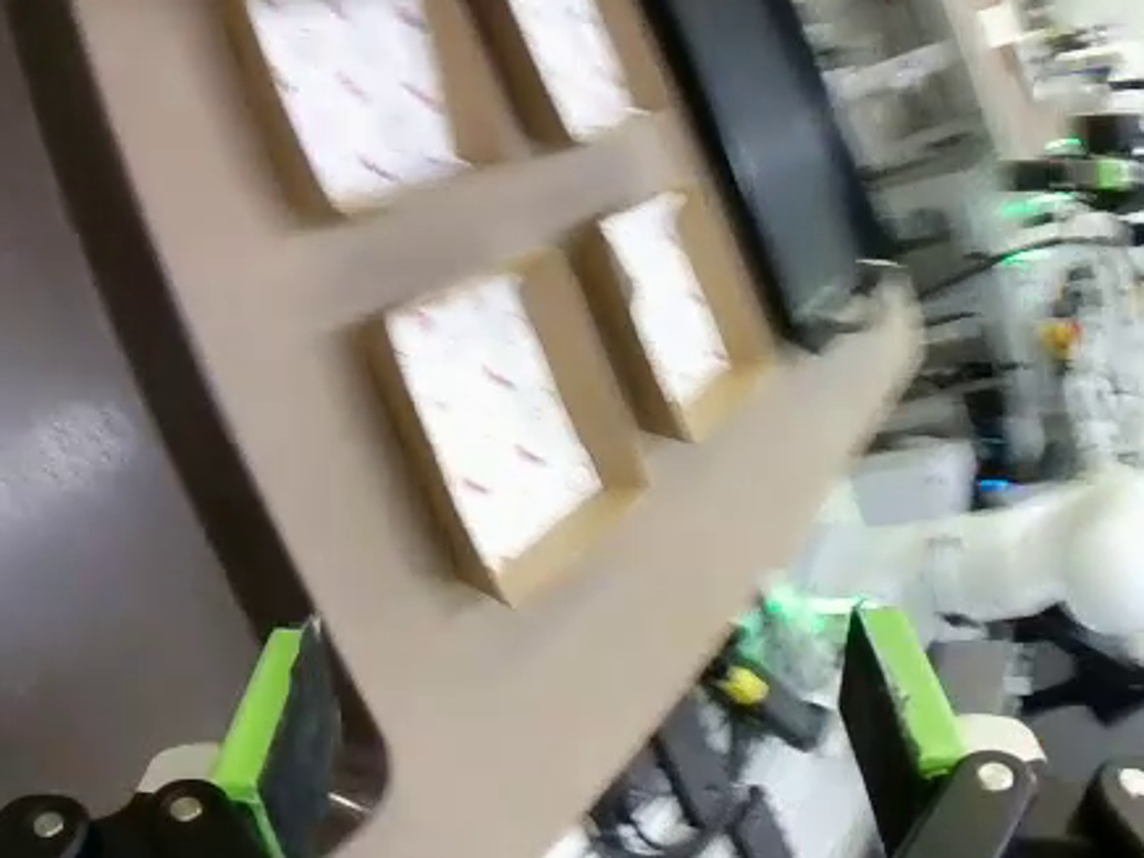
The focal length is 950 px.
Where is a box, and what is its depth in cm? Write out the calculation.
Pixel: (505, 442)
Edge pixels: (457, 284), (573, 566)
Size in the image = sqrt((573 - 457)**2 + (566 - 284)**2) = 305 px
Real size ~ 15.5 cm
Depth = focal length * real size / size in the image = 950 * 15.5 / 305 = 48.3 cm
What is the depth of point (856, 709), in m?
0.122
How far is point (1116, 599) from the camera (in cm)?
74.0
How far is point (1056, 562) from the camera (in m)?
0.811
